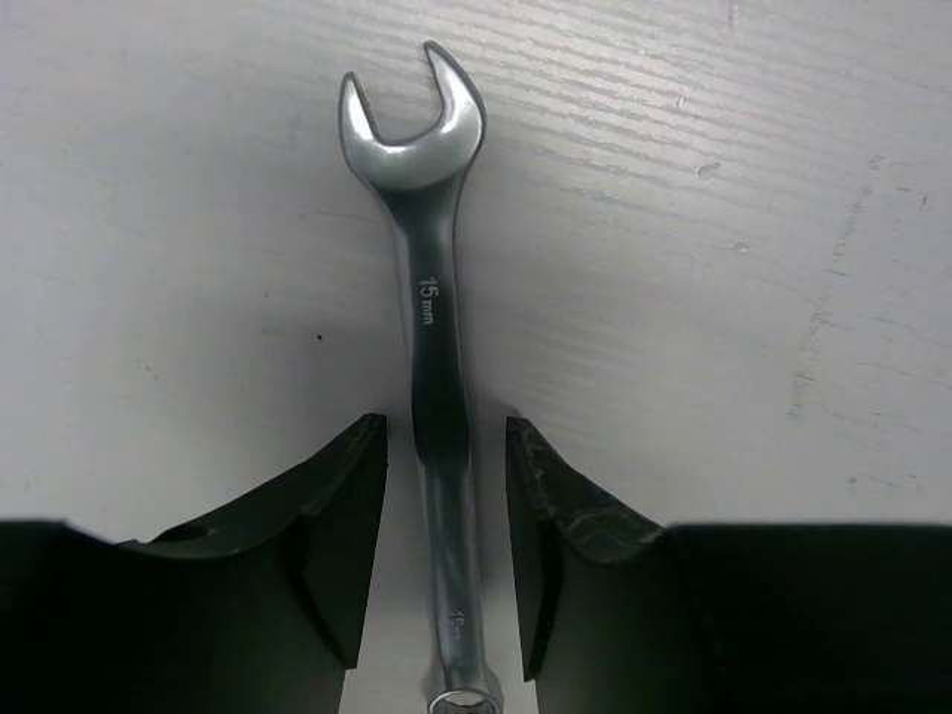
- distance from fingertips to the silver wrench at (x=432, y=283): 0.039 m
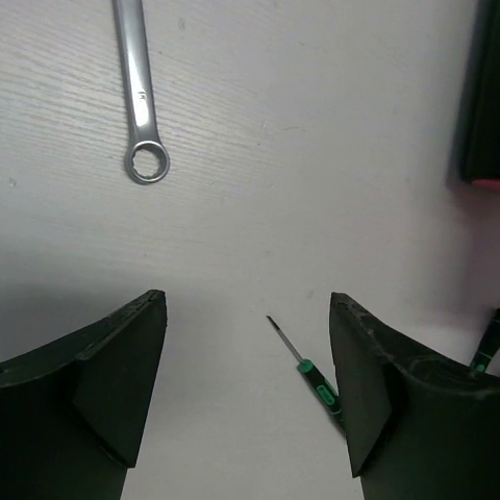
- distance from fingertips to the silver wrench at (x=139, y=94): 0.137 m
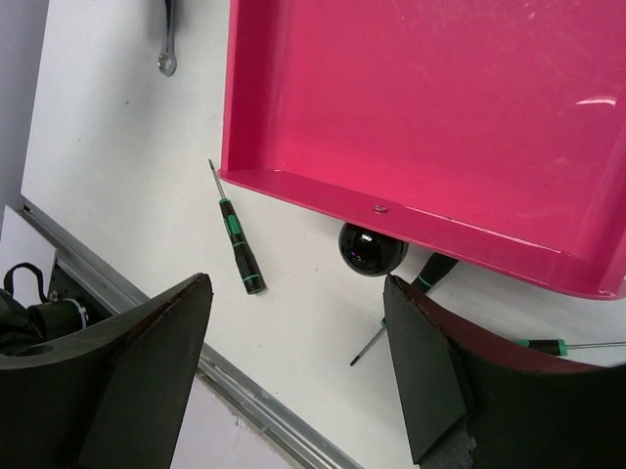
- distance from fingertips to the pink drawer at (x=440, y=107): 0.094 m
